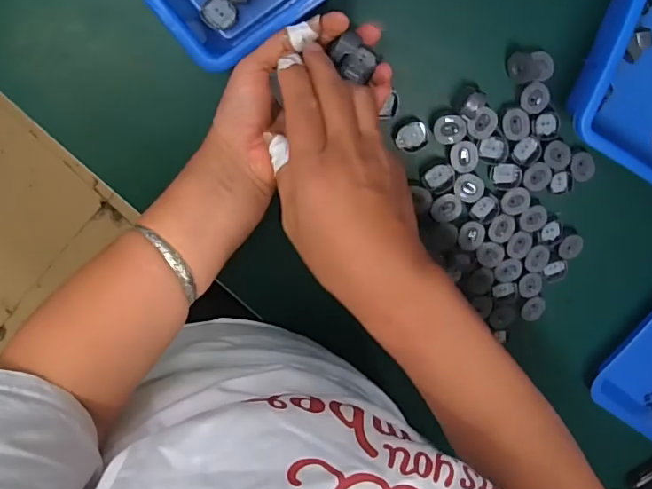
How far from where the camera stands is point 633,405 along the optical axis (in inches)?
24.18

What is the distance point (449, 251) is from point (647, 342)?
320 mm

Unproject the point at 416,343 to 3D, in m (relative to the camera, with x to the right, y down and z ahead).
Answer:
(0.052, 0.055, 0.305)

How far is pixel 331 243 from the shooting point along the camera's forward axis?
302 mm

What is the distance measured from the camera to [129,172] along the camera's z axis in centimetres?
44.0

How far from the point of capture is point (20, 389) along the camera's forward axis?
10.33 inches

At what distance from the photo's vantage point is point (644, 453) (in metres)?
0.678

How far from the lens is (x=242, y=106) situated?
352 mm

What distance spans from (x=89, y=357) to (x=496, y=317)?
1.275 ft

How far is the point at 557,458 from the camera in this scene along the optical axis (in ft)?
0.996

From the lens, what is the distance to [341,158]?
0.292 meters

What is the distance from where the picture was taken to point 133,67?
0.393 metres

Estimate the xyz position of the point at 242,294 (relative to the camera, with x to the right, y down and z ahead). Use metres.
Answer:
(-0.091, 0.055, 0.599)

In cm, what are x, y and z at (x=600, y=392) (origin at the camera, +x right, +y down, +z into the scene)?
(33.1, 16.7, 57.7)

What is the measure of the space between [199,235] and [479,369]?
0.190 meters
